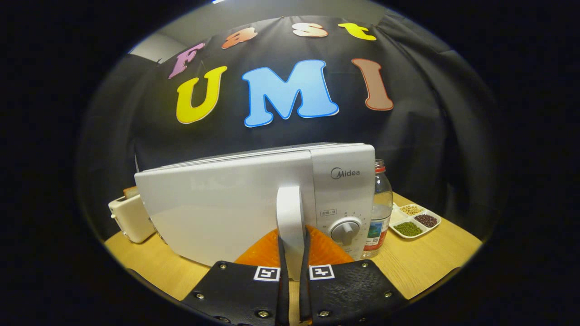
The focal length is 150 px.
Which is nearer in depth, the handle at (290,218) or the door at (222,208)?
the handle
What's the distance to the control panel at (345,194) from the camera position? Round it.
0.15 meters or so.
how far away is pixel (369,107) from the camera in this shot
Round it.
0.46 meters or so.
Between the door at (222,208) and pixel (275,79), what's the distance? Round it.
Roughly 0.53 meters.
Depth reading at pixel (192,187)? Round it.
Approximately 0.16 meters.
Kindly provide the distance between the handle at (290,218) and the microwave at (253,199). Round it.
Roughly 0.06 meters in a straight line.
the depth at the microwave at (253,199)? Round it.
Roughly 0.16 meters from the viewpoint.
